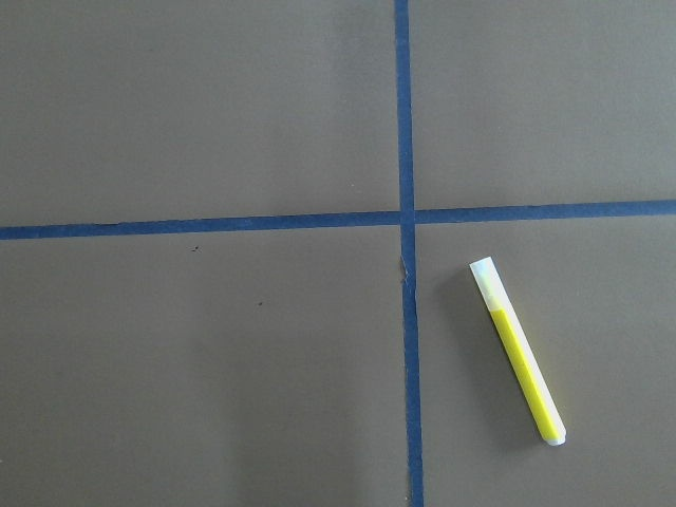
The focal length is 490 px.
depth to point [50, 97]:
0.387 metres
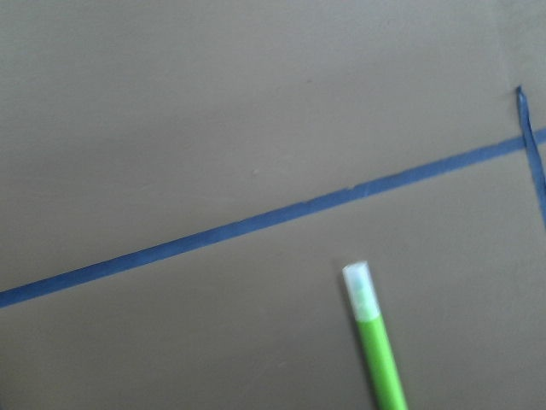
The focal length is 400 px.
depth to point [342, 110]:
0.273 metres
